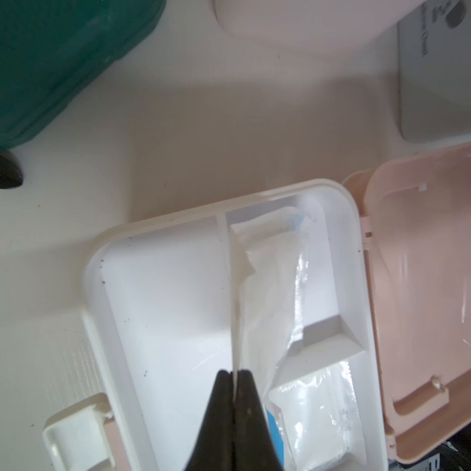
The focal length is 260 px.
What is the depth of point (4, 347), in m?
0.233
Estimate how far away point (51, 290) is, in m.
0.236
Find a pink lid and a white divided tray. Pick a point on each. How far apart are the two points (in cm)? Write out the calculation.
Pink lid: pixel (436, 203), depth ≈ 21.1 cm
White divided tray: pixel (156, 275), depth ≈ 15.0 cm
Offset across the image ≈ 21.2 cm
Depth offset = 21.1 - 15.0 = 6.1 cm
Straight-line distance = √(offset across the image² + depth offset²) = √(21.2² + 6.1²) = 22.1 cm
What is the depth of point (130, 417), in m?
0.145
